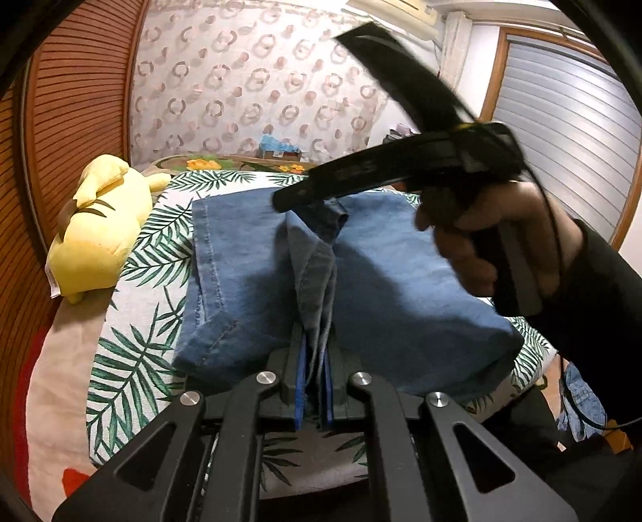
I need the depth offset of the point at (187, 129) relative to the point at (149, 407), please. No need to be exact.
1.38m
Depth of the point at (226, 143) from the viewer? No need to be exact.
1.68m
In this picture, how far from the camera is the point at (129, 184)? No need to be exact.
0.44m
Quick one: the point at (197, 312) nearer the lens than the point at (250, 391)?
no
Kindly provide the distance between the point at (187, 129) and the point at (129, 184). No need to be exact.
1.47m
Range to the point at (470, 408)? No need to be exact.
0.15m
